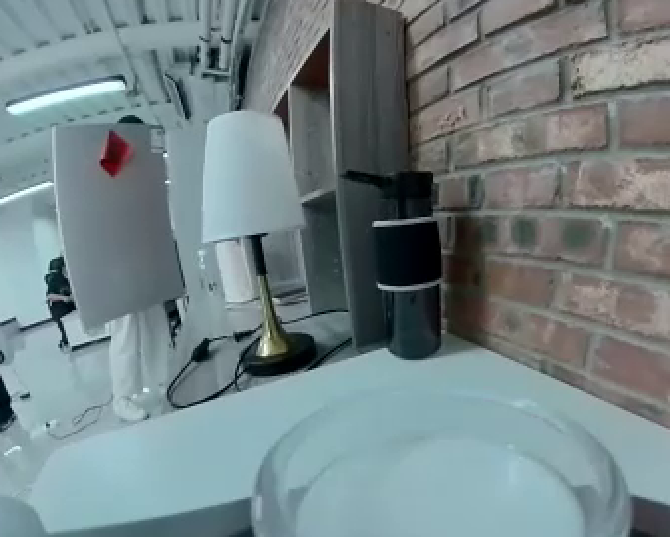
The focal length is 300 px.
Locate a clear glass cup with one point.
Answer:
[442,514]

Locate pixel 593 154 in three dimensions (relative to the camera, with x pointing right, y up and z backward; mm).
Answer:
(233, 126, -219)

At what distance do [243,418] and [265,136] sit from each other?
36.6 cm

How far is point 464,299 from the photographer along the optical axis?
427 millimetres

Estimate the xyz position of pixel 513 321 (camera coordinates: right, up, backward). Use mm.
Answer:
(225, -62, -333)

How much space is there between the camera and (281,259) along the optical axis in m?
1.352

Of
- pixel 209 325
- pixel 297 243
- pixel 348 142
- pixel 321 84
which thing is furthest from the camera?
pixel 297 243

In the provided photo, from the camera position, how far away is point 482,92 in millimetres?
350

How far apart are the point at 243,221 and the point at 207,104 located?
161.81 inches

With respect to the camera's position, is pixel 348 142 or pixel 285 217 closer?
pixel 285 217

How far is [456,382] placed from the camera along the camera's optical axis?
0.313 metres

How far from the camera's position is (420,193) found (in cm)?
36.5

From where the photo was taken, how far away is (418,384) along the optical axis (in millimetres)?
327

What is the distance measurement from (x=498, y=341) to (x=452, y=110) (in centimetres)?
34.4

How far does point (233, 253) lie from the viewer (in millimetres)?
1007

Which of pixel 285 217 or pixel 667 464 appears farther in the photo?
pixel 285 217

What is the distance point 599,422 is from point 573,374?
0.073 metres

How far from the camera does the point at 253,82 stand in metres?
2.499
